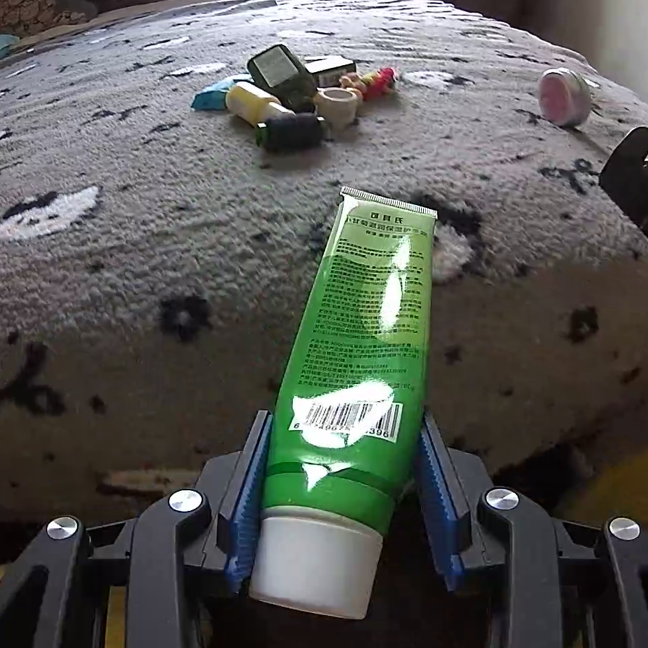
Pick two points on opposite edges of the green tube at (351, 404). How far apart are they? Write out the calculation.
Real span ~ 3.9 cm
Endpoints: (279, 390), (423, 419)
Span in pixels = sqrt((423 - 279)**2 + (419 - 390)**2) = 147 px
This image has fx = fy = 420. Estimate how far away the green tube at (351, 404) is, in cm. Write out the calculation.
Depth = focal length * real span / span in pixels = 420 * 3.9 / 147 = 11.1 cm
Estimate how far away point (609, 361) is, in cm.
27.6
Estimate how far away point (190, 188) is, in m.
0.26
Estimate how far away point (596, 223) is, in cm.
26.4
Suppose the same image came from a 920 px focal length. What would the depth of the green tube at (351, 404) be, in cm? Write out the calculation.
Depth = focal length * real span / span in pixels = 920 * 3.9 / 147 = 24.4 cm
